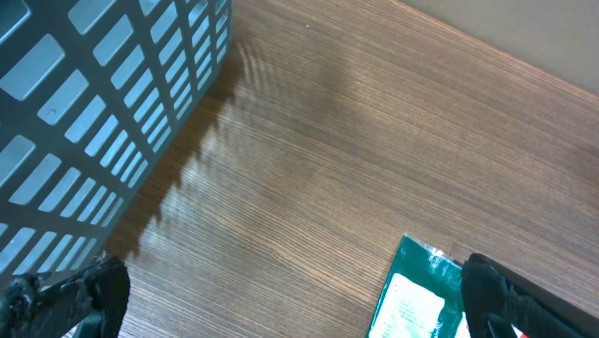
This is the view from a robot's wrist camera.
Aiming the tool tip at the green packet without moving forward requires 4.5 in to the right and 7.3 in down.
